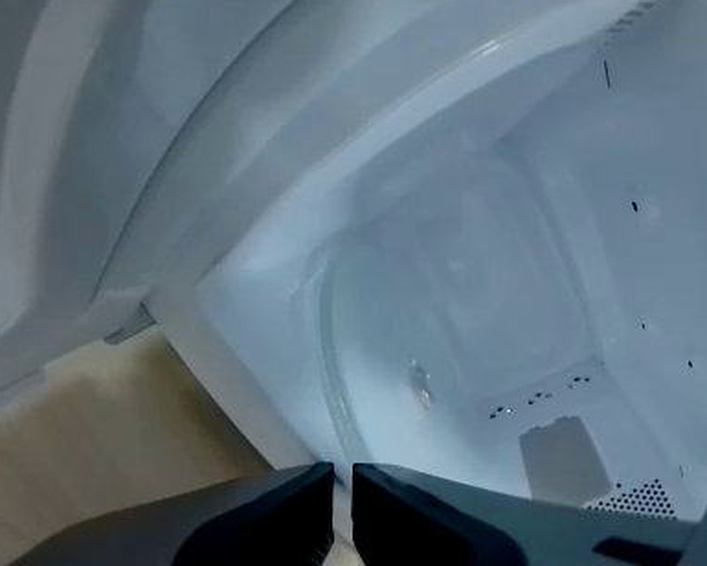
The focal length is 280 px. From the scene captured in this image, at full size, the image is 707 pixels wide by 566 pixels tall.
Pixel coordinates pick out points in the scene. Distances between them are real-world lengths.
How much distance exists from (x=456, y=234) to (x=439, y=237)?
0.019 metres

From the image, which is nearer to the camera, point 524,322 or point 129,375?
point 129,375

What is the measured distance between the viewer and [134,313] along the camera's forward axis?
3.94 inches

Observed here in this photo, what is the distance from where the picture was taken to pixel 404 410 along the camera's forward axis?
7.44 inches

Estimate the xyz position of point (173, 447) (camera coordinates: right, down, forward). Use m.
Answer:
(-0.075, 0.066, 0.089)

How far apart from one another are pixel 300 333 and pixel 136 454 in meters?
0.091

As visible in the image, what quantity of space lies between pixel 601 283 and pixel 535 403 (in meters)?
0.160

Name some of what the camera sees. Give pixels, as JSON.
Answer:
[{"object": "clear turntable plate", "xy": [443, 322]}]

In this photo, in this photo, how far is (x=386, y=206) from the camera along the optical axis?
293mm

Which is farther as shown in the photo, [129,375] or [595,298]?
[595,298]

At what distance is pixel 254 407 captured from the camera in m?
0.094

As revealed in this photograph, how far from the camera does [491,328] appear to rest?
0.319m

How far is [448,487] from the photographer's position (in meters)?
0.067

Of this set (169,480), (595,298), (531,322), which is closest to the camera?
(169,480)

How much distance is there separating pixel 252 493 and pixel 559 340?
367 millimetres

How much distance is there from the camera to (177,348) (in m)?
0.094

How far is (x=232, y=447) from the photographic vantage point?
109 mm

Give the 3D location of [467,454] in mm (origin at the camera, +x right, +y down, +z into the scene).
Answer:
(116, 168, 233)
